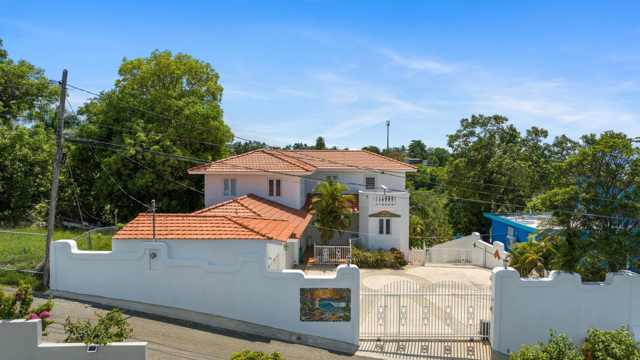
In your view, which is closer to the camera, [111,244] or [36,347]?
[36,347]

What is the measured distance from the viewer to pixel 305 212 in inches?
864

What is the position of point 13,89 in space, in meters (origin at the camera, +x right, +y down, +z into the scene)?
(-21.58, -6.36, 28.08)

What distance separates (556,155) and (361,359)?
30.4 metres

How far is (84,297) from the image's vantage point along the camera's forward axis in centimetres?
1259

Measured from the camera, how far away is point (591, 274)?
1241 centimetres

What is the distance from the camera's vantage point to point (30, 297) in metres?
9.12

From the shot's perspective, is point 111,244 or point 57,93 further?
point 57,93

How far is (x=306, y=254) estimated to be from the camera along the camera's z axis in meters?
22.9

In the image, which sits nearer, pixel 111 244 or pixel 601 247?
pixel 601 247

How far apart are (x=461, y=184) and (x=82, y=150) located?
26161 mm

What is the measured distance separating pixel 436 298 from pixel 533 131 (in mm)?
24497

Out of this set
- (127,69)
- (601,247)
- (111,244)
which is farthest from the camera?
(127,69)

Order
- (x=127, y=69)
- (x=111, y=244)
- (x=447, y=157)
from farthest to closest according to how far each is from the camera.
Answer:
1. (x=447, y=157)
2. (x=127, y=69)
3. (x=111, y=244)

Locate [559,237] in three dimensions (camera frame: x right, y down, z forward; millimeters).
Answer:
(7833, 1881, 13070)

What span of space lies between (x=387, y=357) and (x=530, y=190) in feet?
56.0

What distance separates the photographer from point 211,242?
41.9 feet

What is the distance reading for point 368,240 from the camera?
22.9 m

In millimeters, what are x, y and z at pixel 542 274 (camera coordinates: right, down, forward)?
(8491, 3583, 15227)

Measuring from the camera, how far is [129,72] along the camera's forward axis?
2734 centimetres

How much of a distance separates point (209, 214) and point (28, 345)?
23.2 ft

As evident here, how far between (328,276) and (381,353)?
2616 mm

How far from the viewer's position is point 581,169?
39.6ft
